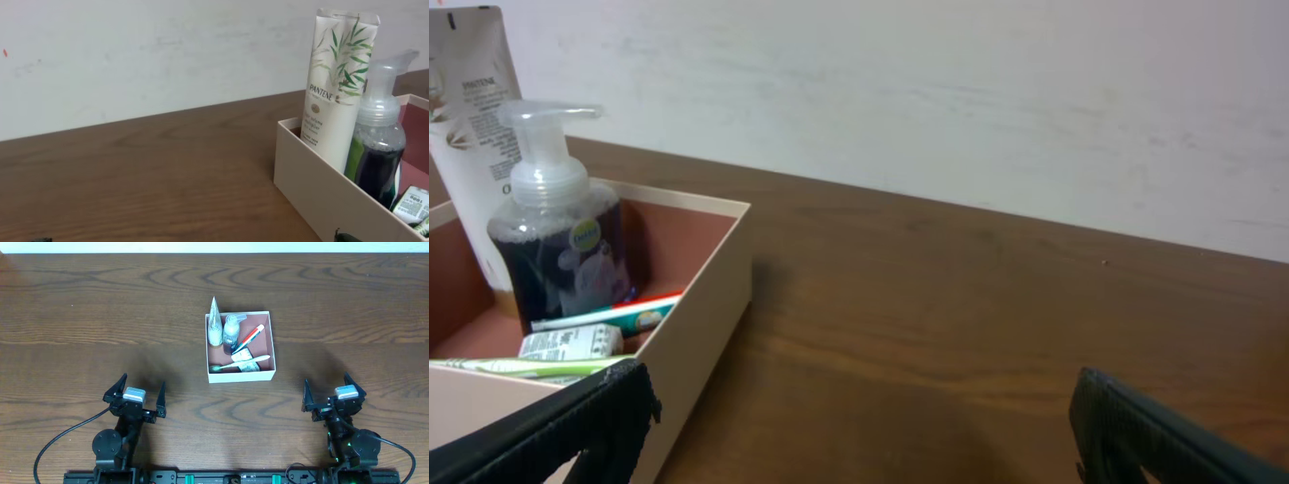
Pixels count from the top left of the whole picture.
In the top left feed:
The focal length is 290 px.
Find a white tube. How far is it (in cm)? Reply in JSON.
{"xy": [336, 81], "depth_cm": 25.0}
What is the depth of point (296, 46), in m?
0.604
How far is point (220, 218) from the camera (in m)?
0.344
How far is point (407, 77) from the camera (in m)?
0.667
